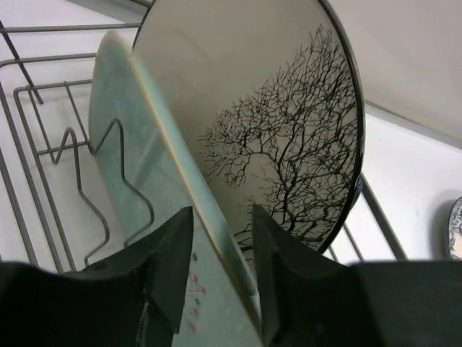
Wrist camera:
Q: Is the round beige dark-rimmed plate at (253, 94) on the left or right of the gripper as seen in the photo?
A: Right
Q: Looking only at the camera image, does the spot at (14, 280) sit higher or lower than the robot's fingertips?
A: Lower
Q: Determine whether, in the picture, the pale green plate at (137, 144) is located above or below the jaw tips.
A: Above
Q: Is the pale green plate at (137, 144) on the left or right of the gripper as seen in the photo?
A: Left
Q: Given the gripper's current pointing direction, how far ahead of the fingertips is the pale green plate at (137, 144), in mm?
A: Roughly 49 millimetres
